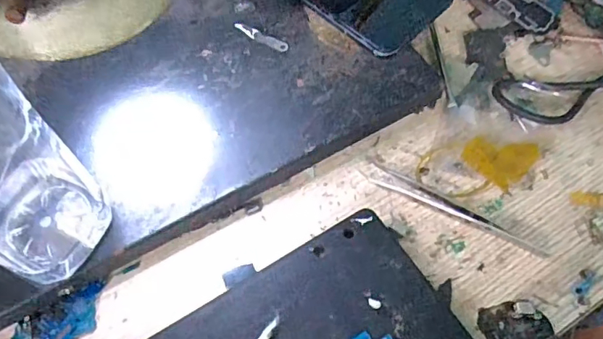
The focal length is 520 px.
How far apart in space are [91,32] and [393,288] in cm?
19.1

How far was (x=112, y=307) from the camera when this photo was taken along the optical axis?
11.67 inches

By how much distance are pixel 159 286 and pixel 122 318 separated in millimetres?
26

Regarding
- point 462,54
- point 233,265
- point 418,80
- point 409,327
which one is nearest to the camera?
point 409,327

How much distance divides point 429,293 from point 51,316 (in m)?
0.207

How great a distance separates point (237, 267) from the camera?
1.000 feet

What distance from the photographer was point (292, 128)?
323 millimetres

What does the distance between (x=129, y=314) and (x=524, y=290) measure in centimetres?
22.3

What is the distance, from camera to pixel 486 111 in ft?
1.153

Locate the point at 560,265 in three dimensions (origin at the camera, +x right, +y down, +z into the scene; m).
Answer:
(0.148, 0.055, 0.300)

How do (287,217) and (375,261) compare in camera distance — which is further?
(287,217)

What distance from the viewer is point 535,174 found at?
0.328 metres

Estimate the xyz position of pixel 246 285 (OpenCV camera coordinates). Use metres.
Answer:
(-0.030, 0.063, 0.284)

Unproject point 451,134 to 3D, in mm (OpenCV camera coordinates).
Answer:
(98, -23, 344)

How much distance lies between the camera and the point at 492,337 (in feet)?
0.930

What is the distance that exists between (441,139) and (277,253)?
0.130m

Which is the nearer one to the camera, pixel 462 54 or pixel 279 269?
pixel 279 269

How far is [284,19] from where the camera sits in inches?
14.41

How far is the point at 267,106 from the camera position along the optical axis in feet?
1.089

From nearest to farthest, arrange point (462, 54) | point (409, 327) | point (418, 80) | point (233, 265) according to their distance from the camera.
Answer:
point (409, 327) → point (233, 265) → point (418, 80) → point (462, 54)

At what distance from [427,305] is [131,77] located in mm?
234

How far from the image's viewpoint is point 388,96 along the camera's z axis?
33.4 cm

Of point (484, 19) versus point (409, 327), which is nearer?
point (409, 327)
